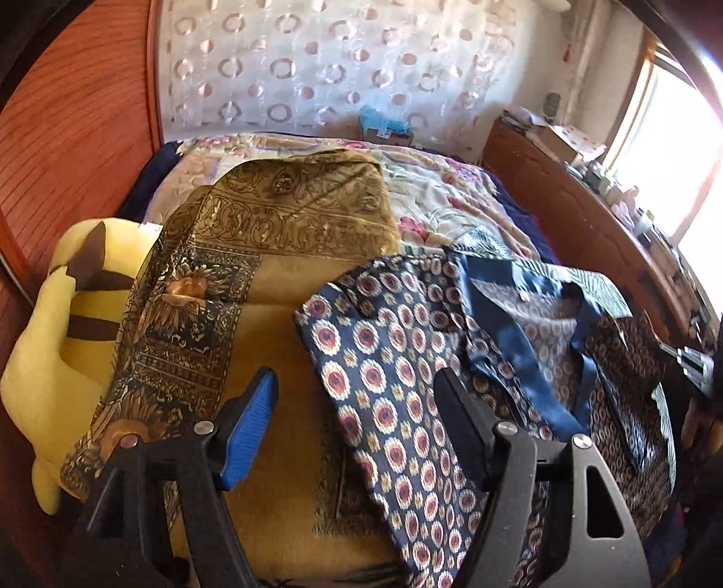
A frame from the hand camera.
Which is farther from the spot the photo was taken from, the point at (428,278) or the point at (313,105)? The point at (313,105).
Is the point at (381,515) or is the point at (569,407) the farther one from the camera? The point at (569,407).
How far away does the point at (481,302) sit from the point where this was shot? About 233 millimetres.
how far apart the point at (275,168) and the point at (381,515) About 221 millimetres.
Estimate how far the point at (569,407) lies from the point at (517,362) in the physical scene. About 83 millimetres.
